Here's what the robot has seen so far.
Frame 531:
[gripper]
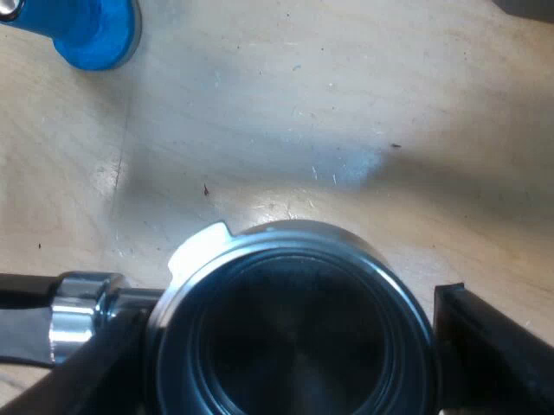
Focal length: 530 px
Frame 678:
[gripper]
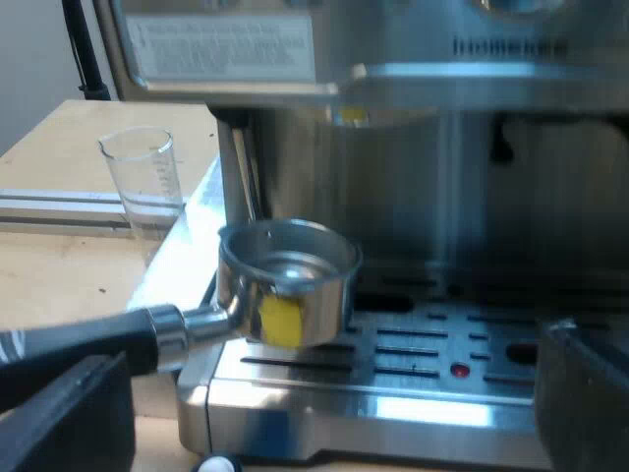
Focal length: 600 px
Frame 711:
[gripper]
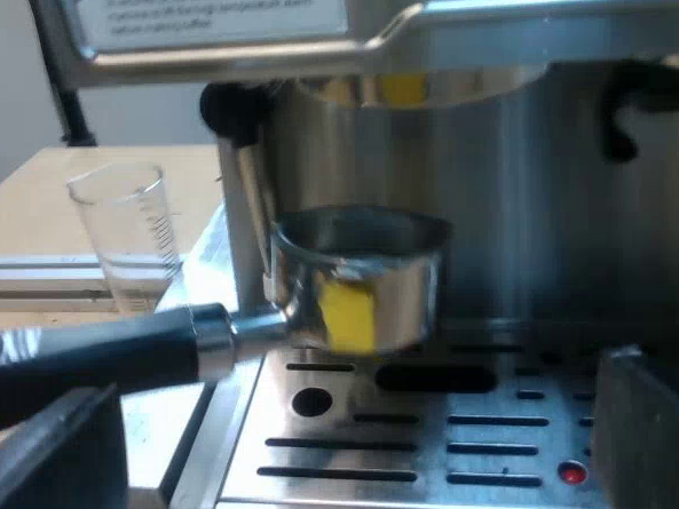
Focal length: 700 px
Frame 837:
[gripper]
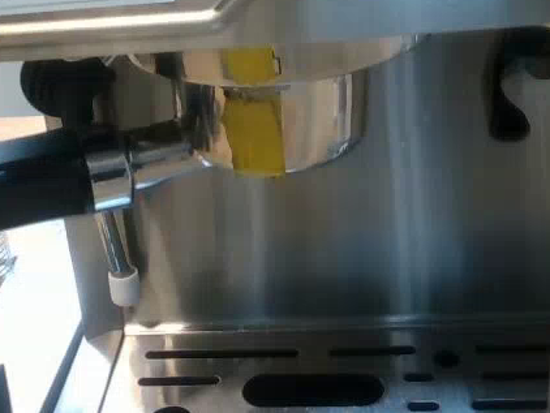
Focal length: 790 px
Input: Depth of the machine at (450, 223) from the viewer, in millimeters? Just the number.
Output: 326
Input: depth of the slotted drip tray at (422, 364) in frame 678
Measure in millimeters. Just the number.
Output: 346
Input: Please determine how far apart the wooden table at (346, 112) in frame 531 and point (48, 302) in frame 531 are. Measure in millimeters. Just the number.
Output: 169
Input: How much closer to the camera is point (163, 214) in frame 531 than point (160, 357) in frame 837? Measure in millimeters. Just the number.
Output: 47
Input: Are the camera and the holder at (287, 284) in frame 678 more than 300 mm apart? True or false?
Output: false
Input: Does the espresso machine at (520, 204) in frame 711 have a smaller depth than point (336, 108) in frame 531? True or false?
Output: false
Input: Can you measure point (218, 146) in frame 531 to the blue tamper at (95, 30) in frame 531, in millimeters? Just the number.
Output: 82
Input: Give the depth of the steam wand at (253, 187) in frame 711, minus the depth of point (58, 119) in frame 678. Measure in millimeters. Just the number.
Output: -431
